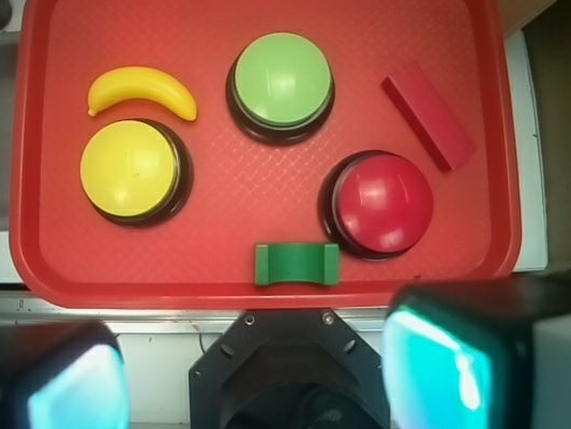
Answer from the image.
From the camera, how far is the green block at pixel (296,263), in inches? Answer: 10.8 in
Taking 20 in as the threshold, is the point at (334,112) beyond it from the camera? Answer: No
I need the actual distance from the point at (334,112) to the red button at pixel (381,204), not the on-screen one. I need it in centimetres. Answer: 9.2 cm
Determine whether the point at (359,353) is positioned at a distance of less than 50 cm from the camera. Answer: Yes
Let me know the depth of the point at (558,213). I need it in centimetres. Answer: 30.9 cm
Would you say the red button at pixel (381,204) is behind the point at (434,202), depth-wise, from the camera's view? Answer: No
